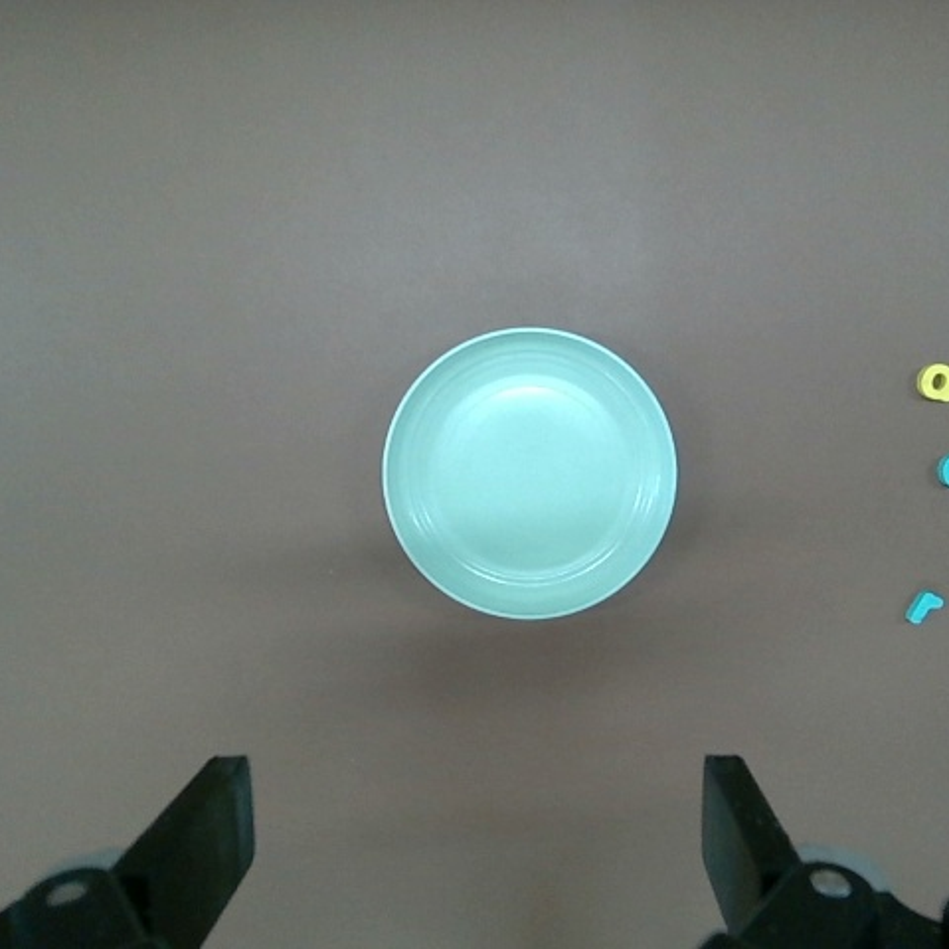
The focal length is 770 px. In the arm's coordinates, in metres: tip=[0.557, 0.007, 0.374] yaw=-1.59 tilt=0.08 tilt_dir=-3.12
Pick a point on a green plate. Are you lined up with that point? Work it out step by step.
Green plate: pixel (528, 463)
Going straight down, the gripper lands at: (511, 483)
Error right in the image ≈ 0.013 m
Error up in the image ≈ 0.014 m
Image right, in the arm's axes = (cos(yaw), sin(yaw)) = (cos(-1.59), sin(-1.59)) = (-0.019, -1.000)
Image up, in the arm's axes = (-sin(yaw), cos(yaw)) = (1.000, -0.019)
Move = error right × image right + error up × image up = 0.013 × (-0.019, -1.000) + 0.014 × (1.000, -0.019) = (0.014, -0.013) m
New position = tip + move = (0.557, 0.007) + (0.014, -0.013) = (0.571, -0.006) m
Distance to move = √(0.014² + (-0.013)²) = 0.019 m
Lined up (within 0.02 m)? 0.019 < 0.02, so yes
